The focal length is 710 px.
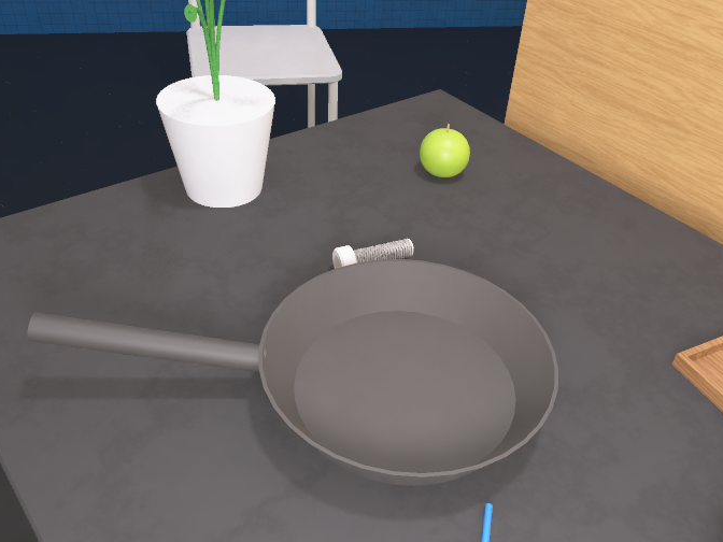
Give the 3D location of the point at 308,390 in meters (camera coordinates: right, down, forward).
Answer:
(-0.043, 0.099, 0.586)

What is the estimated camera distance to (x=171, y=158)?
2588 mm

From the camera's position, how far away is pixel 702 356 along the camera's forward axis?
63.5 cm

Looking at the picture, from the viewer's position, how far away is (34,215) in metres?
0.766

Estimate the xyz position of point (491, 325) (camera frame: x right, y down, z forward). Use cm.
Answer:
(11.8, 4.9, 63.7)

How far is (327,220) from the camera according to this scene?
2.574ft

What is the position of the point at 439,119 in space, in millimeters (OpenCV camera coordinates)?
(110, -213, 992)

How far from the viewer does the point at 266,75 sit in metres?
2.089

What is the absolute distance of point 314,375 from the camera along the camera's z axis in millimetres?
599

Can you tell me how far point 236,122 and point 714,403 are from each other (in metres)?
0.522

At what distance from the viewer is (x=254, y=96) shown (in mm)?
770

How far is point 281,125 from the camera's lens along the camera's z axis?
283.3 centimetres

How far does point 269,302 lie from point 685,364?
1.261 feet

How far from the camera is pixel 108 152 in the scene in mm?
2600
